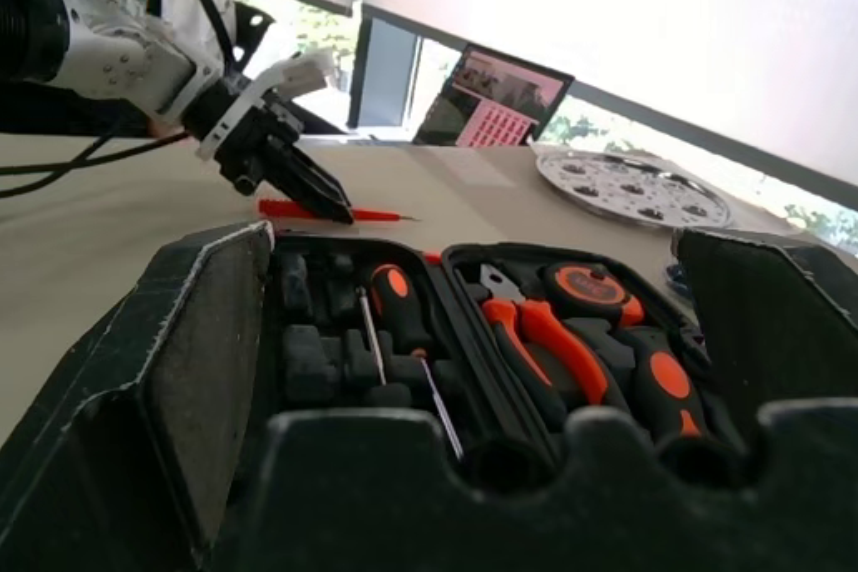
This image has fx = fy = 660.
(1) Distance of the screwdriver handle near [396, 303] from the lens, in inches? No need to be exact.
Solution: It's about 14 inches away.
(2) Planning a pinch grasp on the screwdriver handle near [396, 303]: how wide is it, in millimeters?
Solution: It's about 24 millimeters across.
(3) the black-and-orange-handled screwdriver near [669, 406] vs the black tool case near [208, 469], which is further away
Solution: the black-and-orange-handled screwdriver
